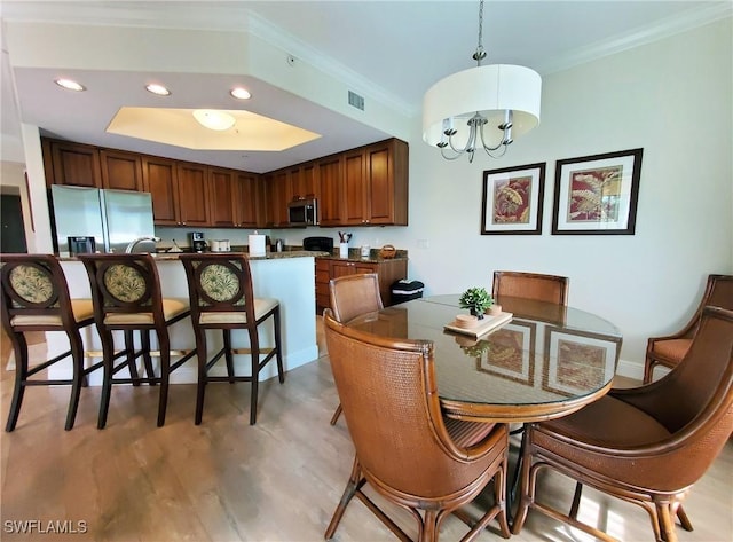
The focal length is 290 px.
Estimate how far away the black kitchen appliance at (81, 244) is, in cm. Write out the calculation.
Edges: (67, 245), (95, 245)
Real span ≈ 30.1 cm
Apparent span = 95 − 67 = 28 px
Distance from the camera = focal length × real span ÷ apparent span = 290 × 30.1 ÷ 28 = 311.8 cm
